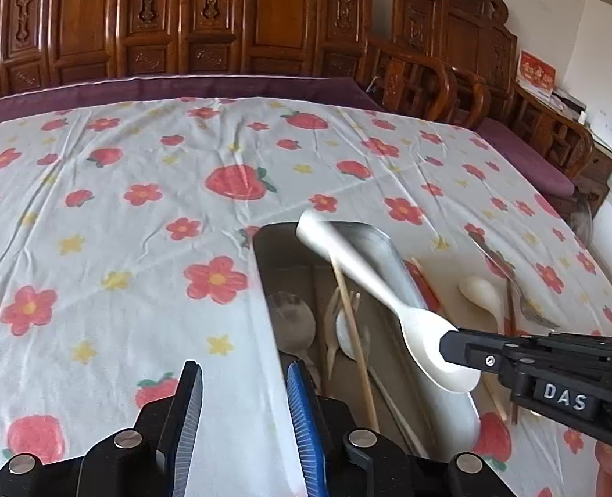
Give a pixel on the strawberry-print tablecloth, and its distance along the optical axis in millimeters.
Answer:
(61, 259), 280 millimeters

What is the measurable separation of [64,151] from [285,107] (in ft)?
1.303

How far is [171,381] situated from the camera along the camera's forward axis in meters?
0.225

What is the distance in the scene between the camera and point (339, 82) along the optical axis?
1.213 m

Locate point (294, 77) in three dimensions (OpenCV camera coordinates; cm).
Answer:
(-1.9, -61.4, 118.2)

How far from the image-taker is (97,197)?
0.357 m

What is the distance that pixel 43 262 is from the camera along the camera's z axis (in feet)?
0.897

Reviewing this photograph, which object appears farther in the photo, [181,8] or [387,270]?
[181,8]

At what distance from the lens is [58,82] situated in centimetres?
96.5

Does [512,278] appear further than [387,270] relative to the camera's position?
Yes

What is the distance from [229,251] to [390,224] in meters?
0.195

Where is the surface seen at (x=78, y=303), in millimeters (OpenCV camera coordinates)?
(-188, 44, 251)

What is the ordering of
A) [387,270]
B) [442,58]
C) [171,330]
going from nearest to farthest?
[171,330] < [387,270] < [442,58]

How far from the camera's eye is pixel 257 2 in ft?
3.431

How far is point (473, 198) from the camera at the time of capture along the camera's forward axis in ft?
1.734

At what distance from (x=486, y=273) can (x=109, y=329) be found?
0.402 metres

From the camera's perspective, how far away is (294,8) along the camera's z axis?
1.087 metres

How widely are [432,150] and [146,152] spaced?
49.9 cm
